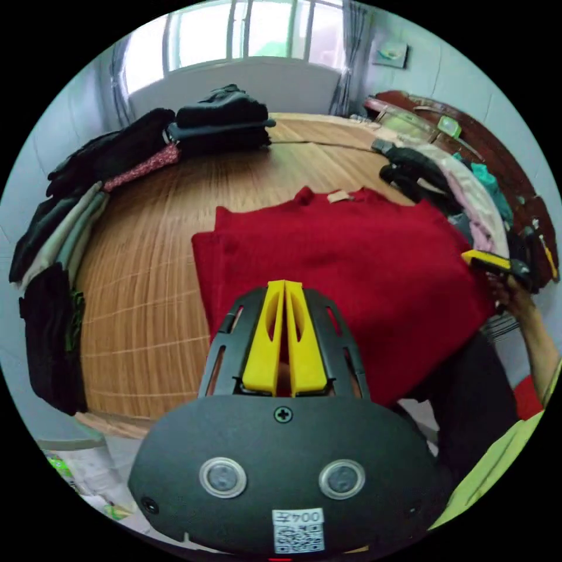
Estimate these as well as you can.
Please determine how far apart the red long-sleeve seen at (350, 257) and the bamboo mat seen at (147, 281) are. Answer in millimeters. ~393 mm
Is the distance from the camera to the bamboo mat seen at (147, 281) smaller than the distance from the camera to point (169, 236)? Yes or no? Yes
Depth of the red long-sleeve seen at (350, 257) from the viewer in millimeters? ~259 mm
Compute the depth of point (206, 217) in camera coordinates. Answer in millimeters. ~352 mm
Which is the more faraway one, point (204, 236) or point (407, 305)? Point (204, 236)
the depth at point (244, 199) in millimeters? ~386 mm
